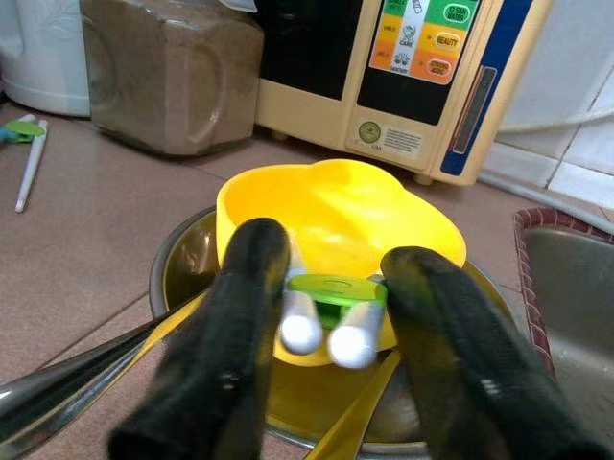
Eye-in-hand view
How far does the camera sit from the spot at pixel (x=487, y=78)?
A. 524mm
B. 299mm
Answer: B
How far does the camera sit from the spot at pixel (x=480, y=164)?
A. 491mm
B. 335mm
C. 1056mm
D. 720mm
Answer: B
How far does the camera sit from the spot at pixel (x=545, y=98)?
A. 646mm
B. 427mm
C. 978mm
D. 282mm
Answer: B
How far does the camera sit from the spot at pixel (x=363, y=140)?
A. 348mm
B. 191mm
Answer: A
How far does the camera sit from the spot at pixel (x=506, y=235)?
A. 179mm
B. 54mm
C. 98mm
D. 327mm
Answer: D
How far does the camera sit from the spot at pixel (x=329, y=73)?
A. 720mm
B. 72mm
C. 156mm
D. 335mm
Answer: D
